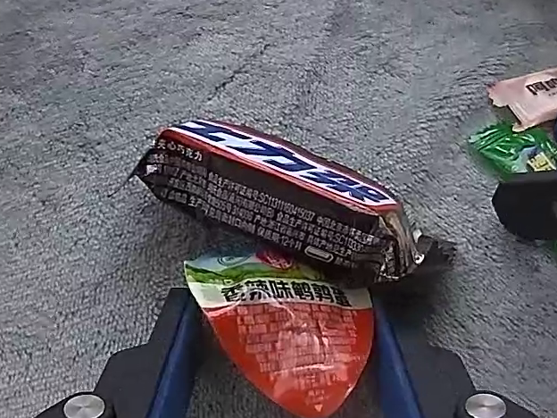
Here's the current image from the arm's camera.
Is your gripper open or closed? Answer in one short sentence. My gripper is open, with its two fingers apart.
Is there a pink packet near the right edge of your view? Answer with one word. Yes
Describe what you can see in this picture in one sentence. Several wrapped snacks, including a dark bar-shaped packet and a red and green one near the gripper's fingers, lie on a grey fabric surface, with smaller pink and green packets off to the right.
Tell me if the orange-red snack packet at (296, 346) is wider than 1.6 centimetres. yes
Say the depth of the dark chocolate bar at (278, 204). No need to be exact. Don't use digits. eleven centimetres
